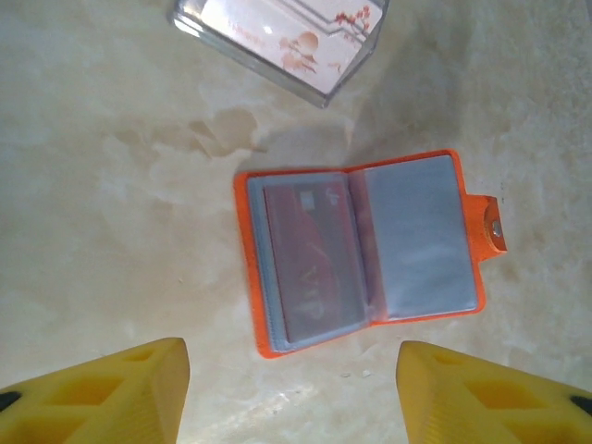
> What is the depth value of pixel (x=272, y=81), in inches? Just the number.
8.7
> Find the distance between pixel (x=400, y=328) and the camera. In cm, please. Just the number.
24.9
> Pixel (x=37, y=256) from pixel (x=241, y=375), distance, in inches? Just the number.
4.3
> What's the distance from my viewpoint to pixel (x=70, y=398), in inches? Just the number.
2.7
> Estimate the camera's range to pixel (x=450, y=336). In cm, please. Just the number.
27.3
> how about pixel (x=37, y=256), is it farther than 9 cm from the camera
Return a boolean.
true
